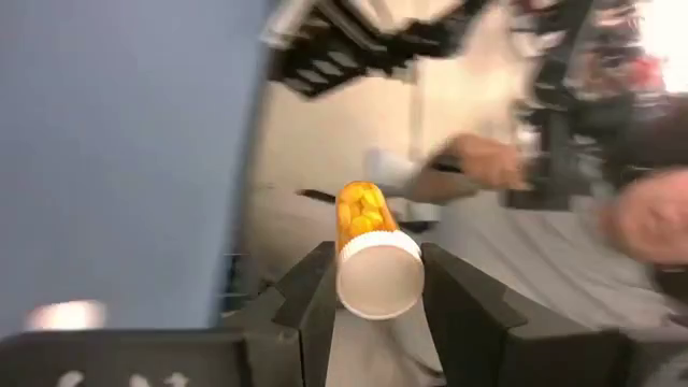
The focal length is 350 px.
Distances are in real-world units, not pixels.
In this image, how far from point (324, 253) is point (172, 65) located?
0.363 metres

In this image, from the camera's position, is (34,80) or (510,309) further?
(34,80)

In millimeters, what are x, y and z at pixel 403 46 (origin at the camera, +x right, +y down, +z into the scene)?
(103, -272, 630)

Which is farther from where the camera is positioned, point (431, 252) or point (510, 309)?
point (431, 252)

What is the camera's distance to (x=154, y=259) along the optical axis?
32.7 centimetres

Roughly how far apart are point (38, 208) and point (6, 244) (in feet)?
0.105

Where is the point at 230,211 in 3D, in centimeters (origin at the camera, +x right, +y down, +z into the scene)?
(-13.3, 1.7, 39.7)

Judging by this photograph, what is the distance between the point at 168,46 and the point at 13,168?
18.4 centimetres

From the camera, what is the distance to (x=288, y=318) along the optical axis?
0.061 meters

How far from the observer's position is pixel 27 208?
26.5cm

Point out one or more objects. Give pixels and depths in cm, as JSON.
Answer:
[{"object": "orange bottle", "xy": [361, 215], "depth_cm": 11.2}]

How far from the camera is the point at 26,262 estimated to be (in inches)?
10.21

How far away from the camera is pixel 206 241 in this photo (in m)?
0.369

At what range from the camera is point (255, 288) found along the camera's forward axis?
1.135ft

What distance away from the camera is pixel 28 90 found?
0.904 ft

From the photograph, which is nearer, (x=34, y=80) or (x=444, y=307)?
(x=444, y=307)

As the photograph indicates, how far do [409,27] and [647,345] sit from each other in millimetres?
677

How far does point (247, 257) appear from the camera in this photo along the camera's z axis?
344 millimetres
